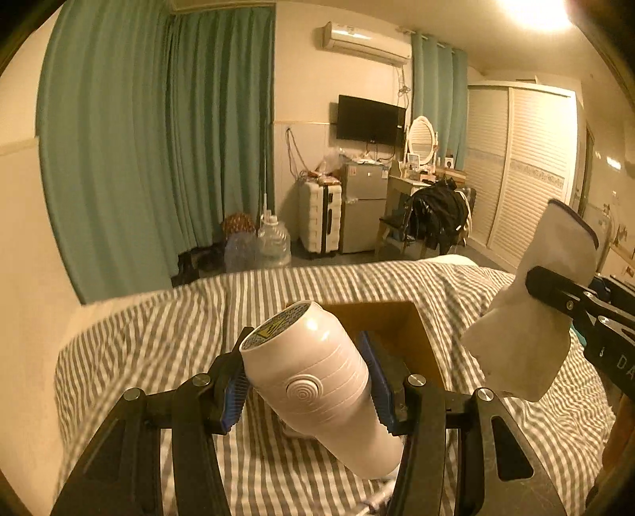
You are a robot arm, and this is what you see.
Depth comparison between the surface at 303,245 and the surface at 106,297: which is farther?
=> The surface at 303,245
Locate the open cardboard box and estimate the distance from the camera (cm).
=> 396,322, 42.3 centimeters
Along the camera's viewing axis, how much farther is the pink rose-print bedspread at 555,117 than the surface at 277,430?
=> Not visible
